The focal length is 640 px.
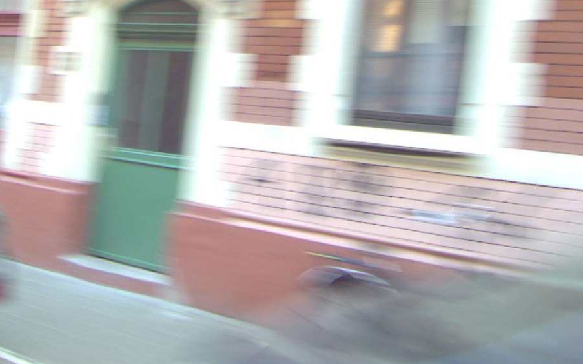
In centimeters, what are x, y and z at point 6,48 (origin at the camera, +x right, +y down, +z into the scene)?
(-373, -161, 737)

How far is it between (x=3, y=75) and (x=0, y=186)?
64.1 inches

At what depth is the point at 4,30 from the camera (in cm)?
709

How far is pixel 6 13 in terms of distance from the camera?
23.4 feet

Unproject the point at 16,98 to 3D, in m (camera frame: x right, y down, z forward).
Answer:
(-3.52, -0.98, 7.25)

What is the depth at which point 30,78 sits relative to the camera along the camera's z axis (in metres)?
6.57

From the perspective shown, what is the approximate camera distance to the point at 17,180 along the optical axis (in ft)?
21.4

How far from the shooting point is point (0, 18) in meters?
7.03

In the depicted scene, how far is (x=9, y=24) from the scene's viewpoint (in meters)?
7.04

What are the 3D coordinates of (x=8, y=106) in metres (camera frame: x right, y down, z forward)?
(-3.70, -0.91, 7.37)

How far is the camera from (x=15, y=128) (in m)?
6.62

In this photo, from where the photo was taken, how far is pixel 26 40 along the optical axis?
6570mm

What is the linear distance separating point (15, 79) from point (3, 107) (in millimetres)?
369

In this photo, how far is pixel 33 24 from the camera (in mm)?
6554
